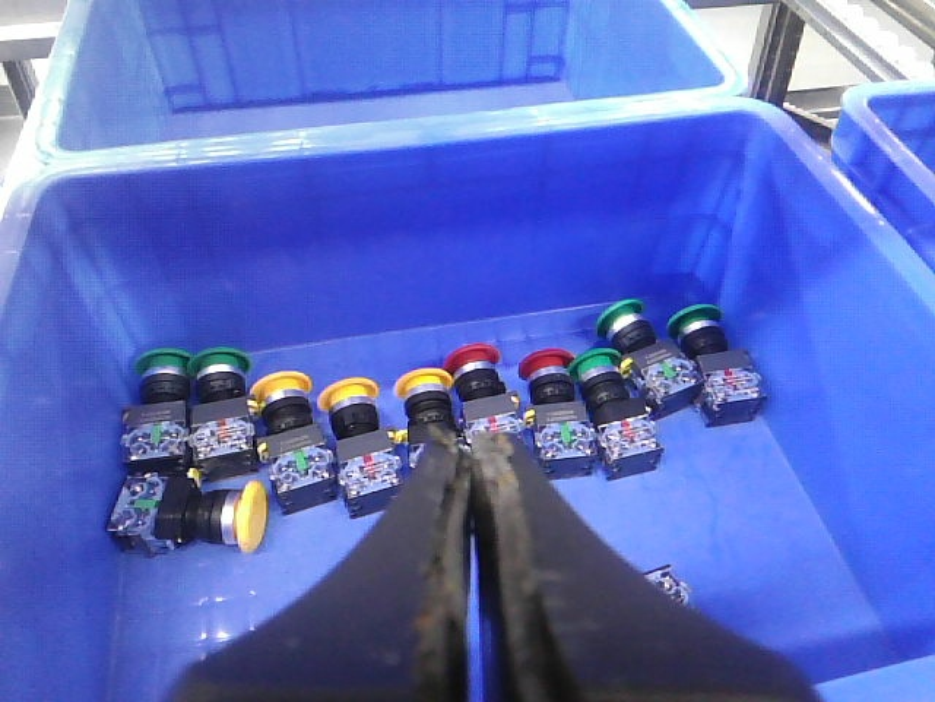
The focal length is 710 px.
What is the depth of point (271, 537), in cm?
40.7
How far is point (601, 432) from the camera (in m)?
0.433
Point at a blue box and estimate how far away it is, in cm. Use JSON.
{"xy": [151, 76], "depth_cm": 63.1}
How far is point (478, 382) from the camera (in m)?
0.451
